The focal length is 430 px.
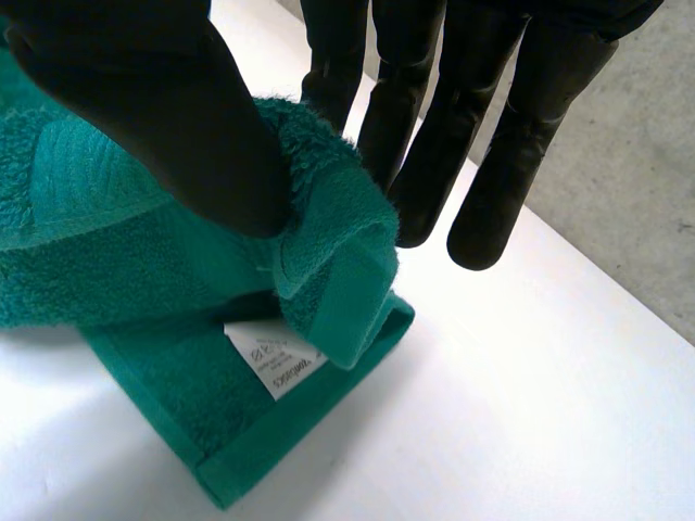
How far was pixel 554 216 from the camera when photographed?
2.048 ft

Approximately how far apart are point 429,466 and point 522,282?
26.5 centimetres

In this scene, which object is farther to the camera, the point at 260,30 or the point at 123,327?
the point at 260,30

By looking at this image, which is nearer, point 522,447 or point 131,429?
point 131,429

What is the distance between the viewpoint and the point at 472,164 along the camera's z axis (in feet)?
2.158

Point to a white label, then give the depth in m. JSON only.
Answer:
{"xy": [277, 365], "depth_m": 0.213}

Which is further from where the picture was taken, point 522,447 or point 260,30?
point 260,30

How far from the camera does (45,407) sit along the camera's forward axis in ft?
0.528

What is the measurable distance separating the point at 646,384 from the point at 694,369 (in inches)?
6.23

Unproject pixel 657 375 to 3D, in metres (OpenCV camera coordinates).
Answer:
(0.321, 0.121, 0.433)

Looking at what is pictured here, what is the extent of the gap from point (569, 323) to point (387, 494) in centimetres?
29.9

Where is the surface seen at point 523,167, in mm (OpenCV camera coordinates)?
(48, -24, 114)

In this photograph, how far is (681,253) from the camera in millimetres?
548

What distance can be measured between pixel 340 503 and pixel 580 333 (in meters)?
0.325

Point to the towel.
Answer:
(109, 216)

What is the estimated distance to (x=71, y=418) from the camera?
162mm

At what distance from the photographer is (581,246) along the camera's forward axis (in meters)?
0.614

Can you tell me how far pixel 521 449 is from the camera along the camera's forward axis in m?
0.258

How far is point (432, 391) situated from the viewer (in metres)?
0.258
